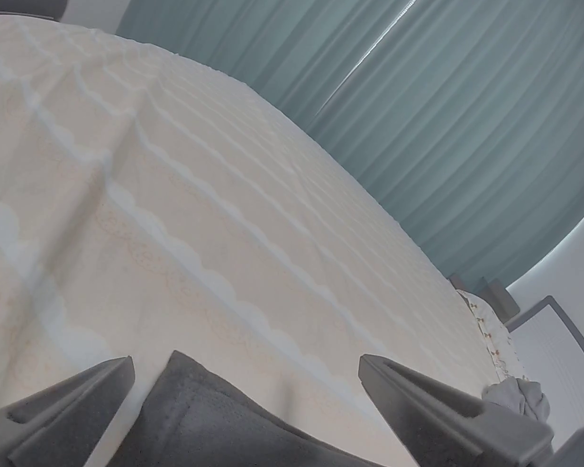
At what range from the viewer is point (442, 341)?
42.0 centimetres

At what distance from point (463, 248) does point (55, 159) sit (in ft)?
5.998

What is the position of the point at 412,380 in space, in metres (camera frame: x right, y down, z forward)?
(0.041, 0.047, 0.070)

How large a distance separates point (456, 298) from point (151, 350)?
48.82 inches

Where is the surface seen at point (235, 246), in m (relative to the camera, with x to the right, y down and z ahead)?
(-0.042, 0.009, 0.178)

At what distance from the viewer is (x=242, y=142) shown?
35.6 centimetres

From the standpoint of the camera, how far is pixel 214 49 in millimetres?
1214

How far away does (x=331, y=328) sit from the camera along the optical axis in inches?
7.66

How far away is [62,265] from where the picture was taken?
7.8 centimetres

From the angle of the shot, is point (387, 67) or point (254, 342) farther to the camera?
point (387, 67)

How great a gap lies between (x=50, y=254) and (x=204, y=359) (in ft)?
0.283

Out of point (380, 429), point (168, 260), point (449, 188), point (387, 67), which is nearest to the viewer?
point (168, 260)

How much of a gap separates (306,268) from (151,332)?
0.515 ft

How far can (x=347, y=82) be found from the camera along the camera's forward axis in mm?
1203

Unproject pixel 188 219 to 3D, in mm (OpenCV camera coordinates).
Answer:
(-71, -10, 159)

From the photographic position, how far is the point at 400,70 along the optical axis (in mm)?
1127

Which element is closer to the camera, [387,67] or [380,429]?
[380,429]

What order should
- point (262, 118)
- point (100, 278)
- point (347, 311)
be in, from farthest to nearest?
1. point (262, 118)
2. point (347, 311)
3. point (100, 278)

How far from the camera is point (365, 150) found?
1.328m

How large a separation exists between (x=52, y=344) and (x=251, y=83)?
59.83 inches

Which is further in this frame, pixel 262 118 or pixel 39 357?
pixel 262 118

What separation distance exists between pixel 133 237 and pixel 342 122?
1371 mm

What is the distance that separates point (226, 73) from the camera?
1.266 meters
